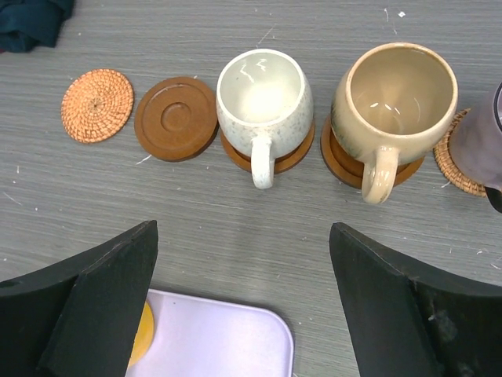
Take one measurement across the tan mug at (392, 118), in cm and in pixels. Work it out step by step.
True size: about 9.2 cm
Edges: (344, 75), (428, 151)
Size in the image = sqrt((428 - 344)^2 + (151 - 75)^2) = 113 px
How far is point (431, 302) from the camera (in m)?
0.068
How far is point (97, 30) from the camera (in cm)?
44.0
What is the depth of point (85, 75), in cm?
42.1
